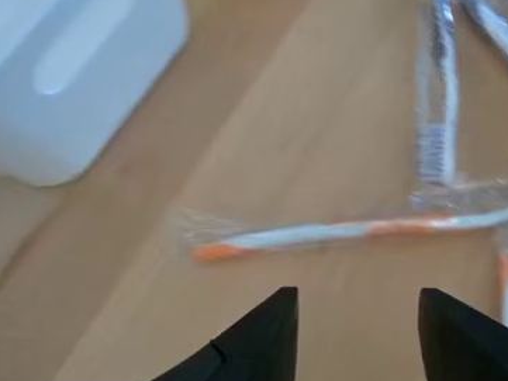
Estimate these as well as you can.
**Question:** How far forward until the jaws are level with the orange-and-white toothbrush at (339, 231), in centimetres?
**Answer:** Approx. 9.6 centimetres.

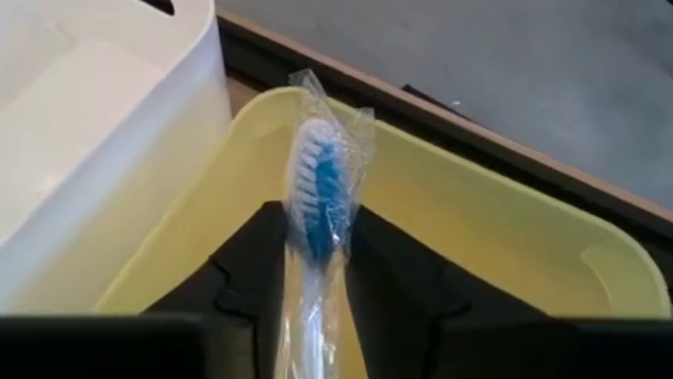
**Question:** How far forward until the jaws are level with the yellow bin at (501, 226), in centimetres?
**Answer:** Approx. 3.6 centimetres.

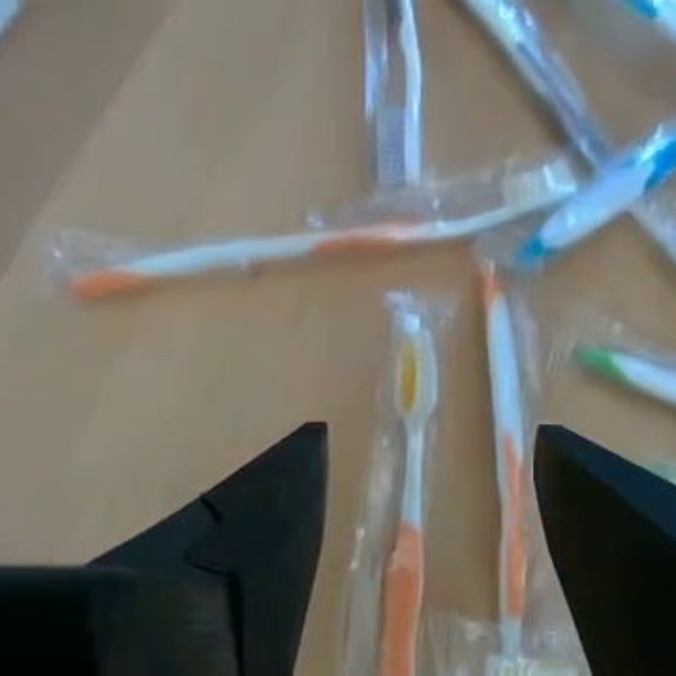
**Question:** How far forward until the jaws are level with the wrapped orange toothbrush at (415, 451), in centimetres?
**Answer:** Approx. 8.5 centimetres.

